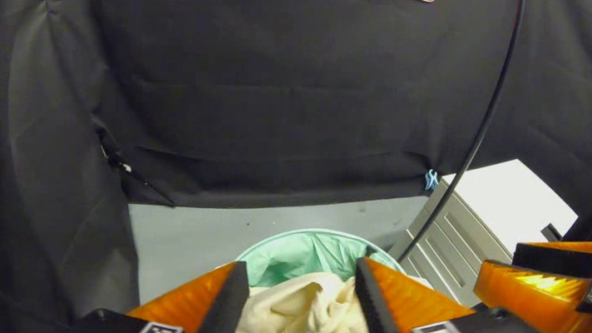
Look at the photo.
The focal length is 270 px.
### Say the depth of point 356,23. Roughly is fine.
66 centimetres

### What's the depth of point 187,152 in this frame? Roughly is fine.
92 centimetres

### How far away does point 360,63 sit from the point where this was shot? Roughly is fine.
76 centimetres

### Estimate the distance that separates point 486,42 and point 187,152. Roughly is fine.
126 centimetres

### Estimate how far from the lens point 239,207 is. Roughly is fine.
118 centimetres

